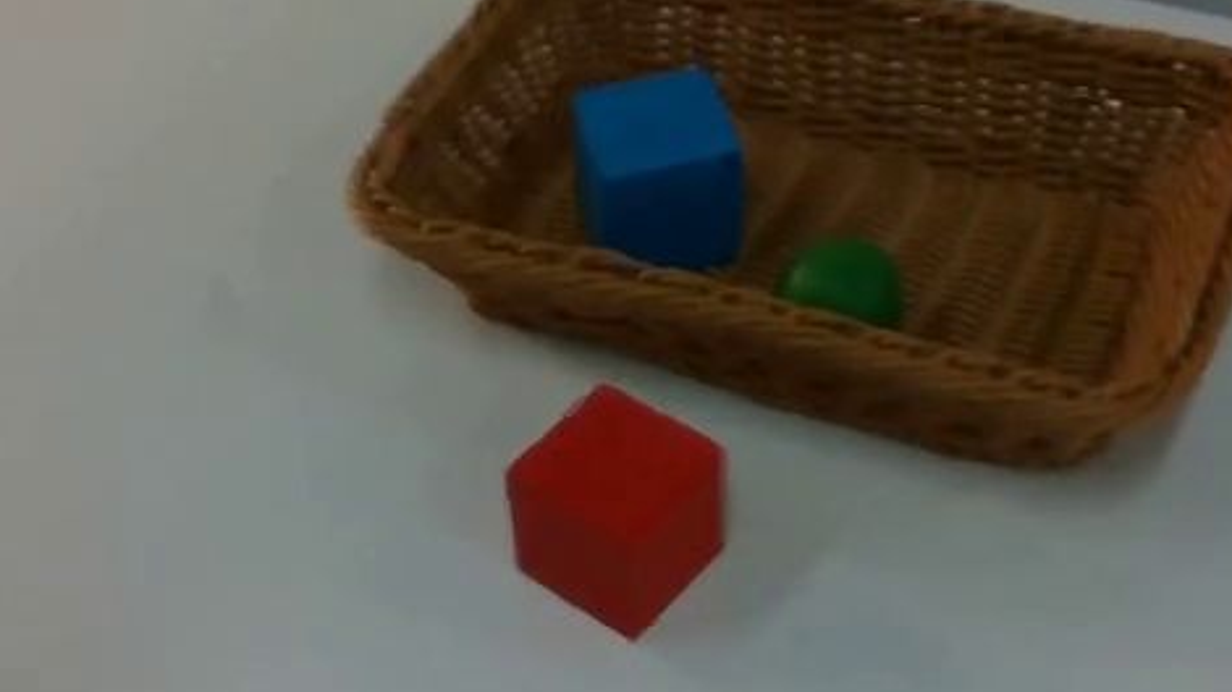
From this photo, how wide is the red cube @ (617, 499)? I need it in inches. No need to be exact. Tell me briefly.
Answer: The breadth of the red cube @ (617, 499) is about 3 inches.
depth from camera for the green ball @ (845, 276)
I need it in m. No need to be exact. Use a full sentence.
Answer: The green ball @ (845, 276) lies at roughly 0.52 meters from the camera.
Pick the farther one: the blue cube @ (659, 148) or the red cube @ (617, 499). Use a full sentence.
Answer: Between the blue cube @ (659, 148) and the red cube @ (617, 499), the object deeper in the scene is the blue cube.
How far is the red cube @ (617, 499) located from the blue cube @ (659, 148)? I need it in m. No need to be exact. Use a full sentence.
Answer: Measured point to point, the red cube @ (617, 499) and the blue cube @ (659, 148) are 0.14 meters apart.
